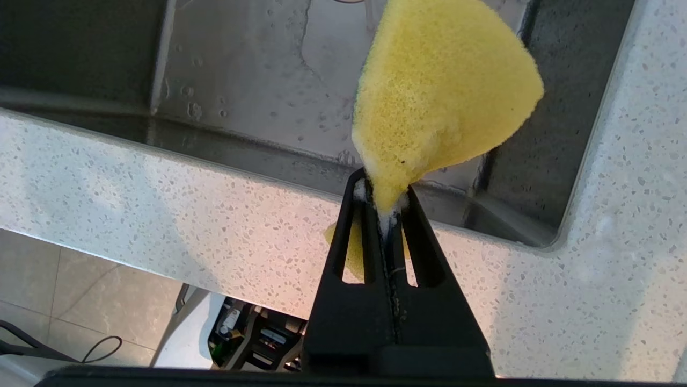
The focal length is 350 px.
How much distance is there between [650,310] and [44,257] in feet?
5.931

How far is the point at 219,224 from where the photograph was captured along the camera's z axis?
0.282m

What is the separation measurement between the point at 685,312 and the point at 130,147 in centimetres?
44.5

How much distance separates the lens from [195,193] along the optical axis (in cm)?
28.1

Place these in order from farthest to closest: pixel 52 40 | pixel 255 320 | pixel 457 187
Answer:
pixel 255 320, pixel 457 187, pixel 52 40

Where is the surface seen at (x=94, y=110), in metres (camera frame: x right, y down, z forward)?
(-0.301, -0.098, 0.409)

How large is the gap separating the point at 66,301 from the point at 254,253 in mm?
1543

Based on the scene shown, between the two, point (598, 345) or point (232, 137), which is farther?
point (232, 137)

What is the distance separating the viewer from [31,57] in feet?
1.112

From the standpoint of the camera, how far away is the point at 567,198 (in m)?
0.260

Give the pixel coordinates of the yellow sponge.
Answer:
(439, 91)

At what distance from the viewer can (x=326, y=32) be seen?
18.55 inches

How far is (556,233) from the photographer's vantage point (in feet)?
0.857

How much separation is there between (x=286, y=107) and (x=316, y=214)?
10.14 inches

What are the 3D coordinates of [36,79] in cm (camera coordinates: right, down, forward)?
(-31.4, -11.5, 34.7)

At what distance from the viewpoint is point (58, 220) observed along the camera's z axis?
0.972ft

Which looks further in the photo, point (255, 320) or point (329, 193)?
point (255, 320)

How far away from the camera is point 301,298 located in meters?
0.282
